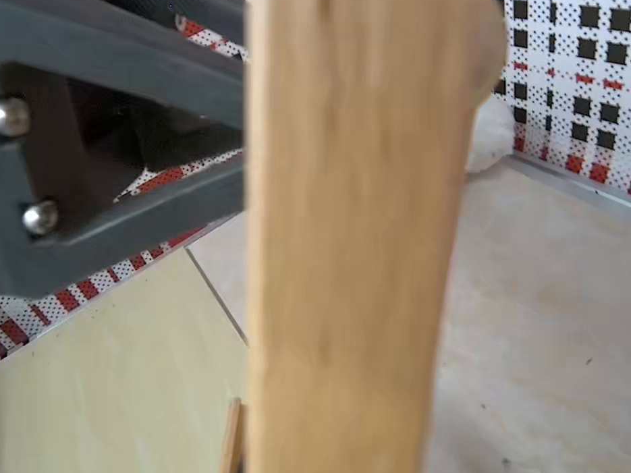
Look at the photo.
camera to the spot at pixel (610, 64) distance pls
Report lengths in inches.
Roughly 19.3 inches from the viewpoint.
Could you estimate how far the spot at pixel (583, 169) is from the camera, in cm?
58.9 centimetres or so.
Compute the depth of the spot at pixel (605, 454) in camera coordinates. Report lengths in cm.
Somewhere near 35.3 centimetres.
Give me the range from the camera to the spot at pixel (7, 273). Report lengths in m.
The camera is 0.103 metres from the spot at pixel (7, 273).
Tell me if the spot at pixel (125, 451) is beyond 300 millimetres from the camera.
Yes.
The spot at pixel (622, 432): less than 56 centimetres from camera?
Yes.
